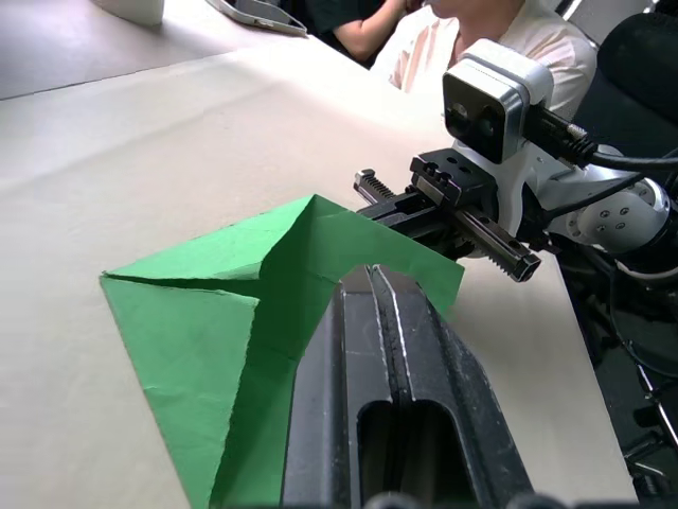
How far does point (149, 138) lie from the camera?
0.267m

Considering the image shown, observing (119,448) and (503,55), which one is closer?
(119,448)

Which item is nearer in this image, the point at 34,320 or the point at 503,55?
the point at 34,320

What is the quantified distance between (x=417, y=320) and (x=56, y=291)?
0.154m

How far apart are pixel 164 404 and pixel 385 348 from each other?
0.369 ft

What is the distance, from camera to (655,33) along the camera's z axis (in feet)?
2.702

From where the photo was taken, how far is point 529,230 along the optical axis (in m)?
0.252

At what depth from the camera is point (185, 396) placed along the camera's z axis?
0.146 m

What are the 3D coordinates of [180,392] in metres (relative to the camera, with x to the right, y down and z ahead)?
(-0.056, 0.049, 0.146)

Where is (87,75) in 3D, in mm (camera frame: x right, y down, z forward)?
(-181, -127, 296)

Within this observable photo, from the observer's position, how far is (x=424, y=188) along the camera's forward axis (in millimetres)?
219

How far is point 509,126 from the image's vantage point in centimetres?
18.5

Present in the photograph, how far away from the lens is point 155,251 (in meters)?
0.196

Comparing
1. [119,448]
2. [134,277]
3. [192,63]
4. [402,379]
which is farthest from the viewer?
[192,63]

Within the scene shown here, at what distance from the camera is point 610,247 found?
0.988ft

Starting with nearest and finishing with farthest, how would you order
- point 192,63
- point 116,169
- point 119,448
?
point 119,448 < point 116,169 < point 192,63

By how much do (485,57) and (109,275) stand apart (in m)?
0.198

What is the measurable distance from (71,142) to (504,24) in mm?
803

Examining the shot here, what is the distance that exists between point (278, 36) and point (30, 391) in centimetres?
58.0

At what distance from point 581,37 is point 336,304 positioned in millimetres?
876

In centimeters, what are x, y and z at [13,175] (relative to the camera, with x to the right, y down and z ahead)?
(-15.8, -3.7, 19.9)

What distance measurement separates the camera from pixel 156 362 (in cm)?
15.2

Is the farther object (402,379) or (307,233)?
(307,233)
